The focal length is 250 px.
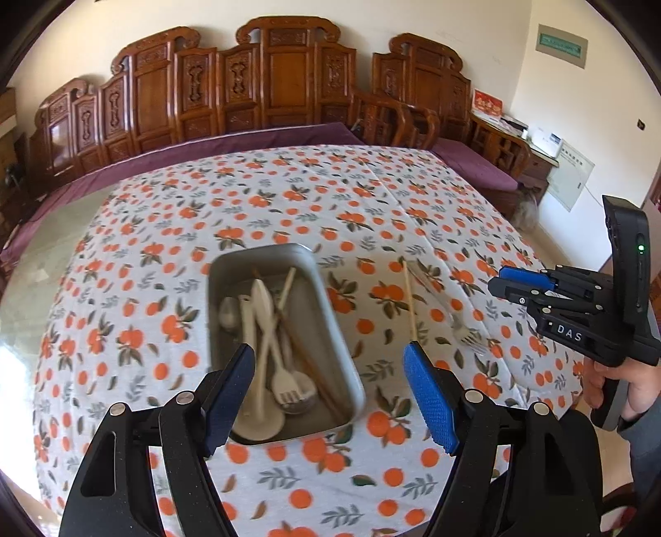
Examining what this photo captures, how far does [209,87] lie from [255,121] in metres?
0.318

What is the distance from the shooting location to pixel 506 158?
3.490 ft

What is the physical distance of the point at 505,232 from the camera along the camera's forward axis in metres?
0.474

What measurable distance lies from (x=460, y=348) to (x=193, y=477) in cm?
31.5

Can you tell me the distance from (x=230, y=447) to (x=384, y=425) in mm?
154

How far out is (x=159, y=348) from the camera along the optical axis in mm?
246

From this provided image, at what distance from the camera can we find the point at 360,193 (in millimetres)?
489

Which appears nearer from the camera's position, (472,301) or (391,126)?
(472,301)

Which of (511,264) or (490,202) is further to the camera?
(490,202)

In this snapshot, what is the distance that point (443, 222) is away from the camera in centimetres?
45.8

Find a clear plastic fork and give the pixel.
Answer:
(465,331)

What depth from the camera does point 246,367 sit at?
10.7 centimetres

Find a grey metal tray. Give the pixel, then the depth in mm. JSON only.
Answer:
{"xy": [331, 318], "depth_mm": 253}

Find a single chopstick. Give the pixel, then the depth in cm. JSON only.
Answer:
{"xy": [410, 302], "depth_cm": 32.2}

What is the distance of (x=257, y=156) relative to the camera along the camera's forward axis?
0.585 meters

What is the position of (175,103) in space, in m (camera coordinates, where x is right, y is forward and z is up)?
(-0.765, 0.850, 0.882)

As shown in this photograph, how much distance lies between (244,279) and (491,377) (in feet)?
1.125

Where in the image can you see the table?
(50, 248)

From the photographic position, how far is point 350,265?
358 millimetres

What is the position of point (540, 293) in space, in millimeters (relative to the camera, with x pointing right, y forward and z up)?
(174, 157, -11)

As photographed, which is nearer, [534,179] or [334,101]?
[334,101]
